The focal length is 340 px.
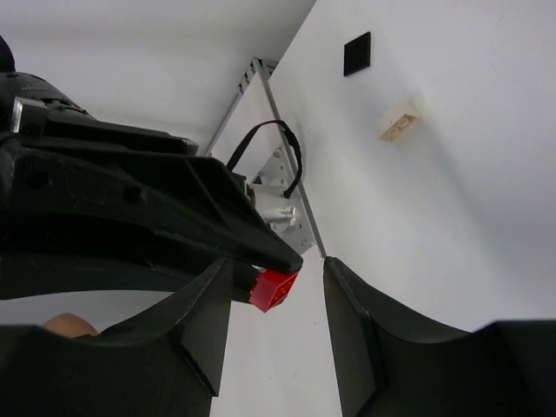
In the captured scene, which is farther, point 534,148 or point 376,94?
point 376,94

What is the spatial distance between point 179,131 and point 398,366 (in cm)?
90.0

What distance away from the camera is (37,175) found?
120 millimetres

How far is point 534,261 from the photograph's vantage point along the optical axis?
29.7 centimetres

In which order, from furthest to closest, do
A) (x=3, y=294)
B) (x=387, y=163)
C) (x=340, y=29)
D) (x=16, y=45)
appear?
1. (x=16, y=45)
2. (x=340, y=29)
3. (x=387, y=163)
4. (x=3, y=294)

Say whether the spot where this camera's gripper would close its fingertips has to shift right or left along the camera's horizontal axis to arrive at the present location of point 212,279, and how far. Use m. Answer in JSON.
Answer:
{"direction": "left", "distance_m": 0.020}

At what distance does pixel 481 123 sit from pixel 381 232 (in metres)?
0.17

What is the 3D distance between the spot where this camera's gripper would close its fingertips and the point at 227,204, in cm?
5.1

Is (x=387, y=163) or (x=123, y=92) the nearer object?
(x=387, y=163)

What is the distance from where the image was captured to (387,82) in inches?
17.22

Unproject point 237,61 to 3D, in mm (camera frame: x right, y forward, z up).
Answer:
(-101, 735, 328)

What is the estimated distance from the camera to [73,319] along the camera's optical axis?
3.657 ft

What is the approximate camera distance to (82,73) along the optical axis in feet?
2.21

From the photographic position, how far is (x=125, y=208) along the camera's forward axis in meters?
0.14

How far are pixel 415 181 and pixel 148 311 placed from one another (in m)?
0.37

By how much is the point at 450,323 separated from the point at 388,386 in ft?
1.14

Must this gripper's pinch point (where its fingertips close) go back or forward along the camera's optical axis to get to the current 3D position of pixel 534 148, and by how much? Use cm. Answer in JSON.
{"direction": "forward", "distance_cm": 15.1}

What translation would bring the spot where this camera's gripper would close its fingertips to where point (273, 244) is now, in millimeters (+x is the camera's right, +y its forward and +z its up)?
(-3, 15, 6)

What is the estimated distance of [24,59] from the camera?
0.62 meters

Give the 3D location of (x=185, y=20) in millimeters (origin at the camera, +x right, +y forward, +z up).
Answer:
(-184, 631, 359)

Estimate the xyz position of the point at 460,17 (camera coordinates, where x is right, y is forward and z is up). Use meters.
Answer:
(0.187, 0.358, 0.207)

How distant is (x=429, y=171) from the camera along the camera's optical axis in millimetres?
384

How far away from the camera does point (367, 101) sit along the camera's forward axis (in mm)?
467

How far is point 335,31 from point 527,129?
330 mm

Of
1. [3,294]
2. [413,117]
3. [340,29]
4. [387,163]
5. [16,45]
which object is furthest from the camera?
[16,45]
